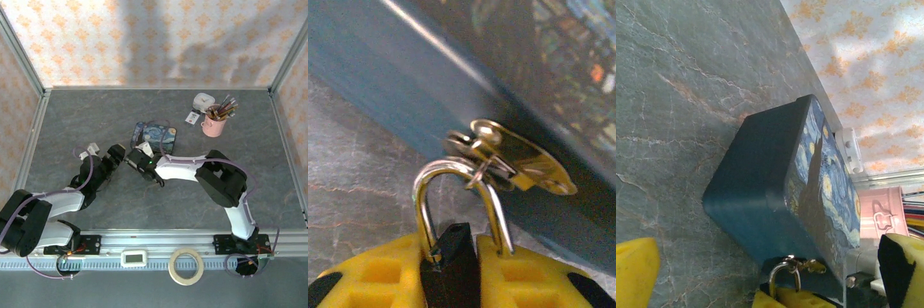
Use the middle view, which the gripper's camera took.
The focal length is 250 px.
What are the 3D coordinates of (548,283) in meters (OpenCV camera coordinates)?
(0.021, 0.031, 0.061)

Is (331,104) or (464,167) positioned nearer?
(464,167)

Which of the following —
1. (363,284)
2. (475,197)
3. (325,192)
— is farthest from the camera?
(475,197)

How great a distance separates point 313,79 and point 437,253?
0.257ft

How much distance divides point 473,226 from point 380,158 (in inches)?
1.89

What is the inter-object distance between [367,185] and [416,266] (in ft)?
0.132

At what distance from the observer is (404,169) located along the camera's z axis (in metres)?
0.100

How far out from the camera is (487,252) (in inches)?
2.99

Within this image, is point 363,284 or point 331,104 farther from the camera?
point 331,104

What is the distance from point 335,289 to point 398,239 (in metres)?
0.028

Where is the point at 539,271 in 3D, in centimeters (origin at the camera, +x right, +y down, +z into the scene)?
(2.1, 3.1, 6.8)

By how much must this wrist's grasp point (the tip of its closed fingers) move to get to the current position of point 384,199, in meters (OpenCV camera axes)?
(-0.027, -0.017, 0.003)

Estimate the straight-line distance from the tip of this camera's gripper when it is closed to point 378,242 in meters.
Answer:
0.029

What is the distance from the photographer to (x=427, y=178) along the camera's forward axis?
63 mm

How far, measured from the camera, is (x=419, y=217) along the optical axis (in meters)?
0.069

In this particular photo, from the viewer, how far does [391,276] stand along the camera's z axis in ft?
0.236

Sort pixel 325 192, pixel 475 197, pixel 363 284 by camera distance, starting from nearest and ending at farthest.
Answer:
pixel 363 284 < pixel 325 192 < pixel 475 197

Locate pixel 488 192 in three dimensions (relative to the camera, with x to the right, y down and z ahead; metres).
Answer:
(0.007, 0.010, 0.063)

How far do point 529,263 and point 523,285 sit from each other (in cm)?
1.2

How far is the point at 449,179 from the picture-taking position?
0.107m

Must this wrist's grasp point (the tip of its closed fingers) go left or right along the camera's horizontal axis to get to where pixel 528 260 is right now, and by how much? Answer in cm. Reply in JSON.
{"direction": "right", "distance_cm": 2.2}

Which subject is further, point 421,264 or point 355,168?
point 355,168

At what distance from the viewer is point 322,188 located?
89mm

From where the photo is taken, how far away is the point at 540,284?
6.1cm

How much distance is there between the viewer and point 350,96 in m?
0.089

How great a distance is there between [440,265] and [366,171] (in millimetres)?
48
